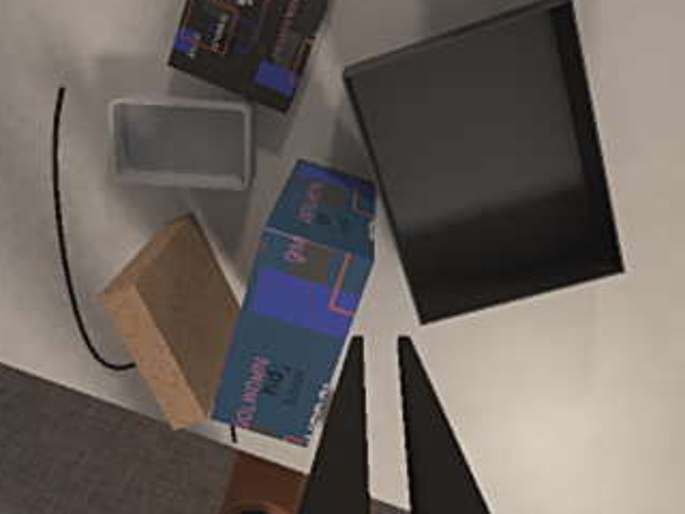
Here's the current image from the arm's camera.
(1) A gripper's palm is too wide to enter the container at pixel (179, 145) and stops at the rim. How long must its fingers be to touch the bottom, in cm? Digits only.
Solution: 3
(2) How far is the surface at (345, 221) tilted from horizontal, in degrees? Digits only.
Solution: 90
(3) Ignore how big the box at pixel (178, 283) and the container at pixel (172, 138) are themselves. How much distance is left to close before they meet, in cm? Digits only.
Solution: 3
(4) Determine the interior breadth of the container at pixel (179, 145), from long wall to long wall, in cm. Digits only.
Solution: 6
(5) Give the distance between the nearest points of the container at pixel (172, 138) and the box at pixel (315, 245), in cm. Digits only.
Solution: 3
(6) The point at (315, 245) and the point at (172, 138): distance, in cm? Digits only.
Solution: 23
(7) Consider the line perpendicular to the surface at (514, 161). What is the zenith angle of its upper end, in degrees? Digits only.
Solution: 0
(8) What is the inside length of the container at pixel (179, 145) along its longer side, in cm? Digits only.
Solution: 11
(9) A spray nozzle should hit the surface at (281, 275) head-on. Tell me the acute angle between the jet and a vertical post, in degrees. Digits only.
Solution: 0
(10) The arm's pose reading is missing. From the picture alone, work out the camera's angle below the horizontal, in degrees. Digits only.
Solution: 68
